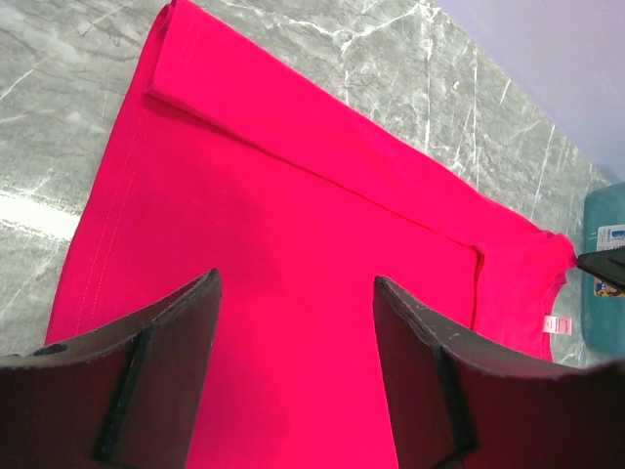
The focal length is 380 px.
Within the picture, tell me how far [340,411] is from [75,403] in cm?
32.9

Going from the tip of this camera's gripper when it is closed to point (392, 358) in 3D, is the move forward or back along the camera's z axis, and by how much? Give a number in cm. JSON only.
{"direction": "back", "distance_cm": 3.3}

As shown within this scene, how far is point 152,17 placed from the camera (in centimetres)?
28.6

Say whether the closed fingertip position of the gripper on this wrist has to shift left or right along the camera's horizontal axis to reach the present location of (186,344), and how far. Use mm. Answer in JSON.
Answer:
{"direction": "left", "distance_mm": 30}

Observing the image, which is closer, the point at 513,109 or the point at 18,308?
the point at 18,308

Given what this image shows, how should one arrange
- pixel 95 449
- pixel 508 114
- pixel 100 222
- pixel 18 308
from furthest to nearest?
pixel 508 114
pixel 100 222
pixel 18 308
pixel 95 449

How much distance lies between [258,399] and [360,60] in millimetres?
350

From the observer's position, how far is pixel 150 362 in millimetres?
87

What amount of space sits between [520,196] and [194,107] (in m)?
0.502

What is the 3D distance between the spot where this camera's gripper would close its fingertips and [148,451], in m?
0.077

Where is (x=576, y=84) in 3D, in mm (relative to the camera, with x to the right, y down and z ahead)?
(410, -235, 583)

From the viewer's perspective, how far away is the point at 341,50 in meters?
0.393

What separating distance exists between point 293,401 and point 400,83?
36.0cm

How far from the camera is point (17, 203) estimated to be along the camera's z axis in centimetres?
23.0

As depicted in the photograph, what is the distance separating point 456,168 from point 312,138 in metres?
0.230

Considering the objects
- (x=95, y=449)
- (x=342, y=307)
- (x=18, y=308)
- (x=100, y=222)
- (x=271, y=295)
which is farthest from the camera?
(x=342, y=307)

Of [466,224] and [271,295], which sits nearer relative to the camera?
[271,295]

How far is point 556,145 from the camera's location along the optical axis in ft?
2.186

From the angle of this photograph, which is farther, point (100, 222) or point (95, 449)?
point (100, 222)

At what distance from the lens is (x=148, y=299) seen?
0.878ft

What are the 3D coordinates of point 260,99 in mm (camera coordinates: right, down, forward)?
(-43, -118, 325)

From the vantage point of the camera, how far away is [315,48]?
375 mm

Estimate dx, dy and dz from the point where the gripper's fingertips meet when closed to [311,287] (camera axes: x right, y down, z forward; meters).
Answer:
(0.006, 0.028, 0.195)

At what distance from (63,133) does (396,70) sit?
34.8 cm

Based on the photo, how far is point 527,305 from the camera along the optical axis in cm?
54.4

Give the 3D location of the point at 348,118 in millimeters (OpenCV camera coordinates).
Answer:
(36, -115, 370)

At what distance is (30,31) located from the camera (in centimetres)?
24.2
